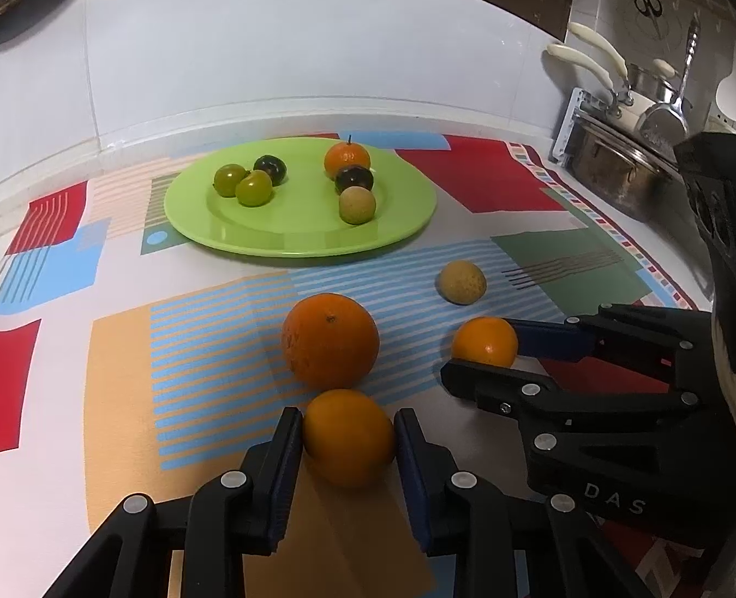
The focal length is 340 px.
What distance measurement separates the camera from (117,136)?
0.849 feet

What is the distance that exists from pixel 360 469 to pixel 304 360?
0.048m

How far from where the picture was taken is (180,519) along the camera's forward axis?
0.058 meters

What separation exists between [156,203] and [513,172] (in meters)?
0.434

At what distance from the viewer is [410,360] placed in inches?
6.44

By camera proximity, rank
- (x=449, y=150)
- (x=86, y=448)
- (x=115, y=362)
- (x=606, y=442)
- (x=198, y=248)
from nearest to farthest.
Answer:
(x=606, y=442) → (x=86, y=448) → (x=115, y=362) → (x=198, y=248) → (x=449, y=150)

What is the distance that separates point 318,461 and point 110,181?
0.352 metres

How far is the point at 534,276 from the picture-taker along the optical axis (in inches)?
9.36

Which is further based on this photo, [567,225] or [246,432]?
[567,225]

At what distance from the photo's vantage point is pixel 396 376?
156 millimetres

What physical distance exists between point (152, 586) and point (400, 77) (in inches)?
19.15

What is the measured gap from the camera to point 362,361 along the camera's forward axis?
132 millimetres

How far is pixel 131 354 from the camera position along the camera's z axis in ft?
0.462

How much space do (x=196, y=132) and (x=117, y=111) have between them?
100 millimetres

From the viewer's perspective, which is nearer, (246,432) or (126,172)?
(246,432)

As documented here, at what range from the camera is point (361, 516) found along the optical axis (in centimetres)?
10.6

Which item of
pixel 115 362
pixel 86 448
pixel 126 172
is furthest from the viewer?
pixel 126 172

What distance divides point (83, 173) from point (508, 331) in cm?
42.0

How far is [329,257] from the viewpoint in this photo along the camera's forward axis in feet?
0.703

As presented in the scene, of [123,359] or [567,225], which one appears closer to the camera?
[123,359]

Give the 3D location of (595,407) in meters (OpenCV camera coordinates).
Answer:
(0.073, 0.032, 0.084)

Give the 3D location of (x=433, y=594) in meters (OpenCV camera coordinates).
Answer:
(0.027, 0.107, 0.085)

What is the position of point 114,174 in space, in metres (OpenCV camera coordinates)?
(-0.267, -0.144, 0.267)
